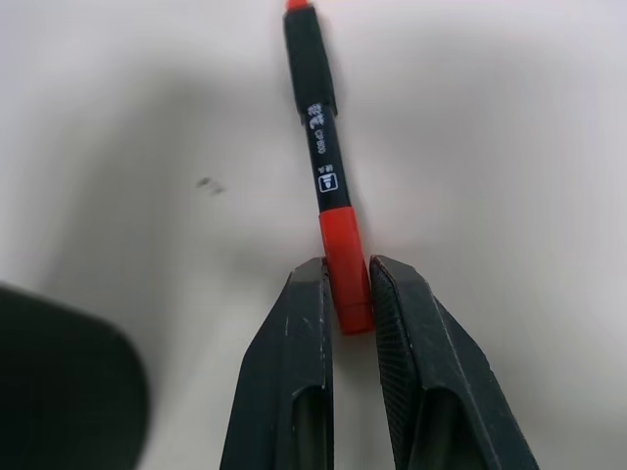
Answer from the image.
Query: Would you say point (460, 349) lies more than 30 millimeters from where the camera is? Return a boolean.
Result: true
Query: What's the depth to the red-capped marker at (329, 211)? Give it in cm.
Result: I'd estimate 10.5 centimeters.
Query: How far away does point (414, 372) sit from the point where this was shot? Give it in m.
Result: About 0.061 meters from the camera.
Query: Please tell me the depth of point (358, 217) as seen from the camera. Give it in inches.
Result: It's roughly 4.2 inches from the lens.
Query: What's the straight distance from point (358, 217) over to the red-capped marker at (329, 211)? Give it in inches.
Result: It comes to 0.3 inches.
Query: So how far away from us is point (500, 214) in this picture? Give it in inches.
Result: It's roughly 3.9 inches from the lens.
